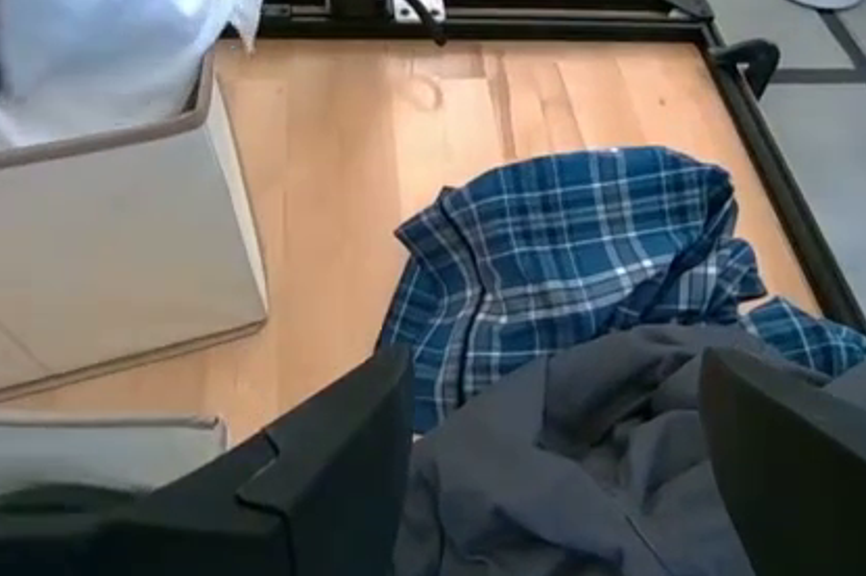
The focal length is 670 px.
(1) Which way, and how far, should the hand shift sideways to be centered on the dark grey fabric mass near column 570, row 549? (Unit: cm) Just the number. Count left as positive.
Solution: -2.0
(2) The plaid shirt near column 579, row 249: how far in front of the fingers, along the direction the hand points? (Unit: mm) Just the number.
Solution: 307
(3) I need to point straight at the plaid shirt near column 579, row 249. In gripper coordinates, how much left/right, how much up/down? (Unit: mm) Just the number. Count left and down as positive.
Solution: (-37, 79)
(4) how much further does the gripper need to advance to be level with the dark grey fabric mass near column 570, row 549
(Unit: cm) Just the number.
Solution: 14.0
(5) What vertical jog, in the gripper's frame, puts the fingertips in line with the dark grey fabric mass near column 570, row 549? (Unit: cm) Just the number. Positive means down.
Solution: 16.4
